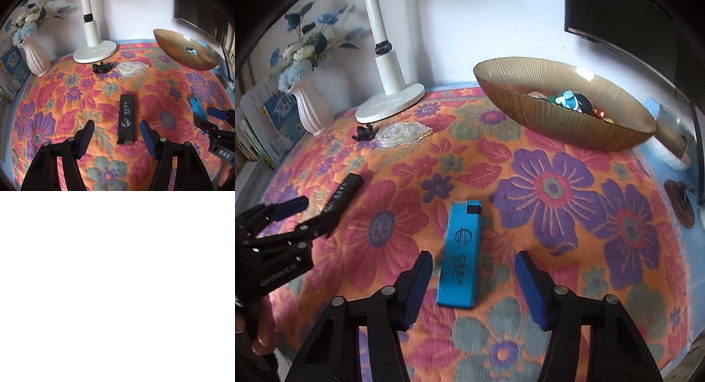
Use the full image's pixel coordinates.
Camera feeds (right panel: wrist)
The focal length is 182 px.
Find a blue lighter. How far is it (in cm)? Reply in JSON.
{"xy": [461, 253], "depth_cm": 11.9}
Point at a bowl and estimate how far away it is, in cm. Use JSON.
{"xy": [558, 123], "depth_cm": 14.1}
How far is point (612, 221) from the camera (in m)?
0.132
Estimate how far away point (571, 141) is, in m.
0.163
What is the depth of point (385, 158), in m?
0.205
